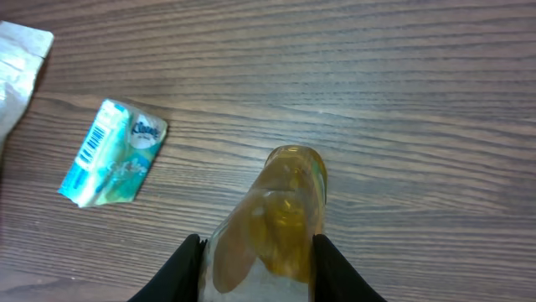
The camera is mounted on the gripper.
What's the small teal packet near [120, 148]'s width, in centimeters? The small teal packet near [120, 148]: about 5.5 cm.
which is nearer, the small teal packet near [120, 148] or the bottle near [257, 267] The closer one is the bottle.
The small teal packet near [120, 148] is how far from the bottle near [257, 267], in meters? It comes to 0.150 m.
